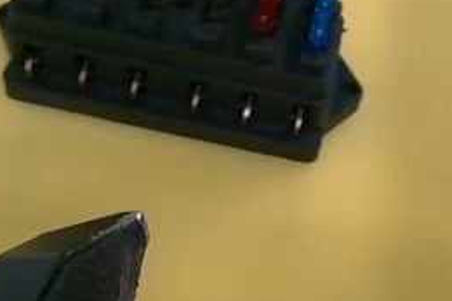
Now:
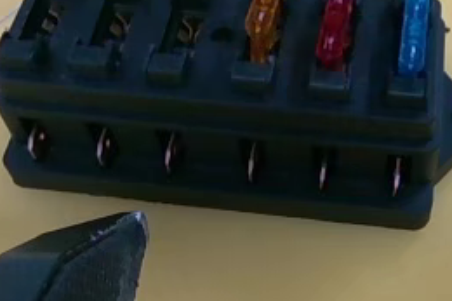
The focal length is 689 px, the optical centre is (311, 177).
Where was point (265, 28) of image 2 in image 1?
[218, 4]
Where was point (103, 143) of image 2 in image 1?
[85, 71]
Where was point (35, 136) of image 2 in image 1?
[32, 60]
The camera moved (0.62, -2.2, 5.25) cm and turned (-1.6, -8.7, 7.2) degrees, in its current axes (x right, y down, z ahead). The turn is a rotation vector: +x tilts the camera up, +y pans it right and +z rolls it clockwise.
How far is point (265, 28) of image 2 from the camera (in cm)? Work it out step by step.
Same point in image 1: (218, 4)
Lens distortion: small
With the camera's turn undone = (218, 4) rotated by (1.6, 8.7, -7.2) degrees = (301, -8)
Parallax in x = 301 - 265 = 36 px
Pixels from centre = 301 - 311 = -10 px
Depth = (focal length × move right - pixels from centre × move ahead) / parallax = (689 × 0.62 - (-10) × 5.25) / 36 = (427.18 - (-52.5)) / 36 = 479.68 / 36 = 13.3 cm
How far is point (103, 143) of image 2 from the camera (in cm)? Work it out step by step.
Same point in image 1: (85, 71)
Lens distortion: small
With the camera's turn undone = (85, 71) rotated by (1.6, 8.7, -7.2) degrees = (183, 77)
Parallax in x = 183 - 103 = 80 px
Pixels from centre = 183 - 311 = -128 px
Depth = (focal length × move right - pixels from centre × move ahead) / parallax = (689 × 0.62 - (-128) × 5.25) / 80 = (427.18 - (-672)) / 80 = 1099.18 / 80 = 13.7 cm
